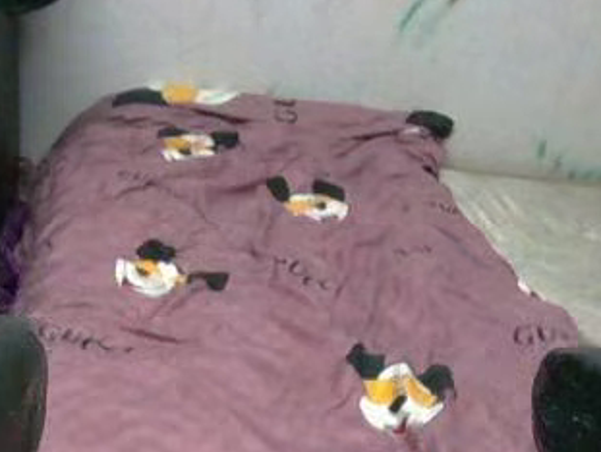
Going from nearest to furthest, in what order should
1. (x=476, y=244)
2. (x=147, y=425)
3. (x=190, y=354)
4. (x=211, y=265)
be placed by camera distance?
(x=147, y=425), (x=190, y=354), (x=211, y=265), (x=476, y=244)

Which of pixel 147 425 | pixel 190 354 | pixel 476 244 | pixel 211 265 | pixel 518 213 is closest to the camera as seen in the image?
pixel 147 425

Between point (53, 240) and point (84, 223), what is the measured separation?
0.045 meters

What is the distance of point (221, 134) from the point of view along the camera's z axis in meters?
1.270

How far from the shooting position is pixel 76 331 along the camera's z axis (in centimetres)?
76.0

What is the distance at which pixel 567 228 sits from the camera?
1313mm

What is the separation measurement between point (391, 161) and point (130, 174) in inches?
17.71

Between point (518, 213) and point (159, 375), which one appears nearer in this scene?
point (159, 375)

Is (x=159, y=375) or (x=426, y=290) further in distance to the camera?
(x=426, y=290)

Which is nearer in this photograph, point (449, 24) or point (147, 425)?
point (147, 425)

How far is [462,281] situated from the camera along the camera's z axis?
983 millimetres

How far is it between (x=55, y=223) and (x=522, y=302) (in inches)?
22.76

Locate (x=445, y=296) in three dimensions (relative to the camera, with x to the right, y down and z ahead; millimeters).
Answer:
(167, 83, 936)

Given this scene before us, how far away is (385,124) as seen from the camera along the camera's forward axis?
4.630 feet

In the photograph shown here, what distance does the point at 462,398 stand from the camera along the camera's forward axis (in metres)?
0.750

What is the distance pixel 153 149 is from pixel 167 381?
0.568 m

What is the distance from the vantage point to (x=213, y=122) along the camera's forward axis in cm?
129.9

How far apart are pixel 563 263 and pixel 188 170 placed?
554mm

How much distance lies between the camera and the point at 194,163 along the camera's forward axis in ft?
3.849

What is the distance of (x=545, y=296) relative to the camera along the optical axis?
3.431 feet

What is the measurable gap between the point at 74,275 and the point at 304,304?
0.835ft

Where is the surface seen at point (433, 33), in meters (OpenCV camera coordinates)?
(0.227, -0.330, 1.436)

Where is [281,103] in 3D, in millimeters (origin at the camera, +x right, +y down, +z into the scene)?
(-37, -211, 1403)
